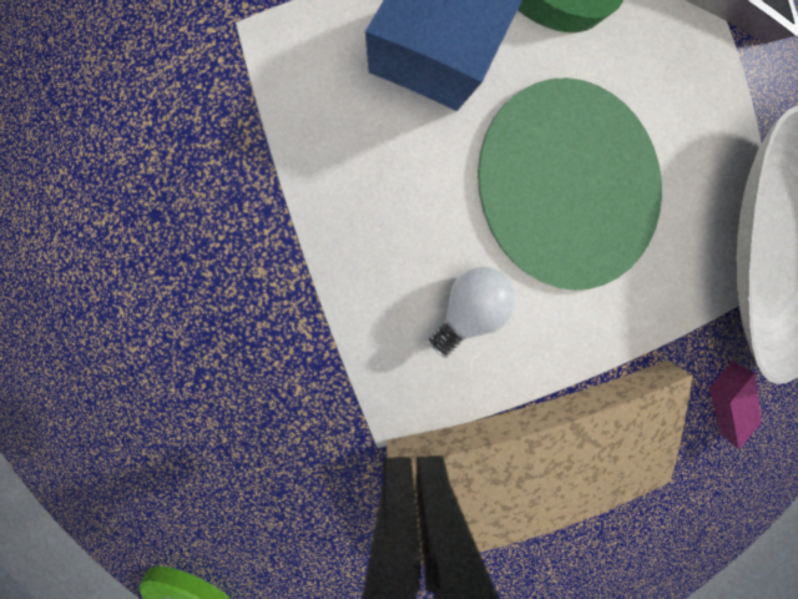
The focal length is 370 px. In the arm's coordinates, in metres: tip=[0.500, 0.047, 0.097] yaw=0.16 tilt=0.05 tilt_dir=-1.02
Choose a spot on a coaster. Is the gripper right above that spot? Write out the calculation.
Coaster: at (570, 184)
Spot straight below the gripper: (399, 364)
Gap right in the picture: about 0.076 m
Gap up in the picture: about 0.083 m
Picture right, in the arm's axes = (cos(yaw), sin(yaw)) = (cos(0.16), sin(0.16)) = (0.987, 0.159)
Picture up, in the arm's axes = (-sin(yaw), cos(yaw)) = (-0.159, 0.987)
Move = gap right * picture right + gap up * picture up = 0.076 * (0.987, 0.159) + 0.083 * (-0.159, 0.987) = (0.062, 0.094) m
New position = tip + move = (0.500, 0.047) + (0.062, 0.094) = (0.562, 0.141) m
Length of the move = sqrt(0.062^2 + 0.094^2) = 0.113 m
Lined up (within 0.02 m)? 0.113 >= 0.02, so no
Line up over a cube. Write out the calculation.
Cube: at (438, 45)
Spot straight below the gripper: (399, 364)
Gap right in the picture: about 0.012 m
Gap up in the picture: about 0.125 m
Picture right, in the arm's axes = (cos(yaw), sin(yaw)) = (cos(0.16), sin(0.16)) = (0.987, 0.159)
Picture up, in the arm's axes = (-sin(yaw), cos(yaw)) = (-0.159, 0.987)
Move = gap right * picture right + gap up * picture up = 0.012 * (0.987, 0.159) + 0.125 * (-0.159, 0.987) = (-0.008, 0.125) m
New position = tip + move = (0.500, 0.047) + (-0.008, 0.125) = (0.492, 0.172) m
Length of the move = sqrt((-0.008)^2 + 0.125^2) = 0.125 m
Lined up before moving (within 0.02 m)? 0.125 >= 0.02, so no
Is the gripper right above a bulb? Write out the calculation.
Bulb: at (475, 308)
Spot straight below the gripper: (399, 364)
Gap right in the picture: about 0.028 m
Gap up in the picture: about 0.033 m
Picture right, in the arm's axes = (cos(yaw), sin(yaw)) = (cos(0.16), sin(0.16)) = (0.987, 0.159)
Picture up, in the arm's axes = (-sin(yaw), cos(yaw)) = (-0.159, 0.987)
Move = gap right * picture right + gap up * picture up = 0.028 * (0.987, 0.159) + 0.033 * (-0.159, 0.987) = (0.022, 0.037) m
New position = tip + move = (0.500, 0.047) + (0.022, 0.037) = (0.522, 0.084) m
Length of the move = sqrt(0.022^2 + 0.037^2) = 0.043 m
Lined up (within 0.02 m)? 0.043 >= 0.02, so no
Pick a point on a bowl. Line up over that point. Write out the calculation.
Bowl: at (771, 252)
Spot straight below the gripper: (399, 364)
Gap right in the picture: about 0.254 m
Gap up in the picture: about 0.058 m
Picture right, in the arm's axes = (cos(yaw), sin(yaw)) = (cos(0.16), sin(0.16)) = (0.987, 0.159)
Picture up, in the arm's axes = (-sin(yaw), cos(yaw)) = (-0.159, 0.987)
Move = gap right * picture right + gap up * picture up = 0.254 * (0.987, 0.159) + 0.058 * (-0.159, 0.987) = (0.241, 0.098) m
New position = tip + move = (0.500, 0.047) + (0.241, 0.098) = (0.741, 0.145) m
Length of the move = sqrt(0.241^2 + 0.098^2) = 0.260 m
Lined up before moving (within 0.02 m)? 0.260 >= 0.02, so no
